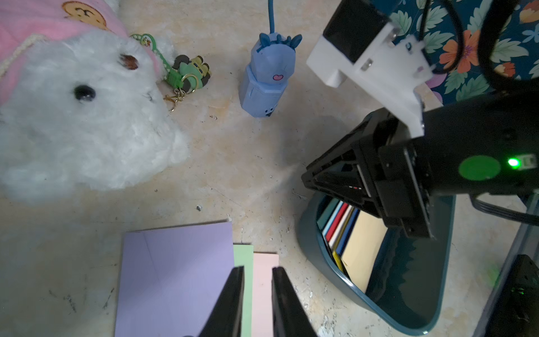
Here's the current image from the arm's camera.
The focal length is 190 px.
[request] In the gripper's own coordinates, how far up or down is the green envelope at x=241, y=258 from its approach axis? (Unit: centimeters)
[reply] down 9.7 cm
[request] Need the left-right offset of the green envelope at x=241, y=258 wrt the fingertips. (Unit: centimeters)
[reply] left 2.2 cm
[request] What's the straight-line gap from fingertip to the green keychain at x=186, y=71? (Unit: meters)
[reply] 0.265 m
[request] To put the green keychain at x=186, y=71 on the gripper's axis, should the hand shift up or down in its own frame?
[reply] up
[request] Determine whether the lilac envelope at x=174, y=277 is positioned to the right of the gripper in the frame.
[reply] no
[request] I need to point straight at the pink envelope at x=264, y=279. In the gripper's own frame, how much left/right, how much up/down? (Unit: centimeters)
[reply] right 0.4 cm; down 11.8 cm
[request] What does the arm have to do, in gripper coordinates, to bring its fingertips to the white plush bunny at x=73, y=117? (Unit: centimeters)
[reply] left 12.9 cm; up 6.0 cm; forward 6.8 cm
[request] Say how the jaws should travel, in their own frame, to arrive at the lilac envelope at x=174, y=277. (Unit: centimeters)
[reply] left 8.9 cm; down 9.3 cm; forward 6.4 cm
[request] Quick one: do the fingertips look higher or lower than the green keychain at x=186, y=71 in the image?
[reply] lower
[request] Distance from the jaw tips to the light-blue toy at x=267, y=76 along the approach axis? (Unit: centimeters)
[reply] 19.8 cm
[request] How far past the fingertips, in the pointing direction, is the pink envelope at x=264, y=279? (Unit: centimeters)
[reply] 7.8 cm
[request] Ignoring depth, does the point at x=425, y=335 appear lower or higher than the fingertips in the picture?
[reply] lower
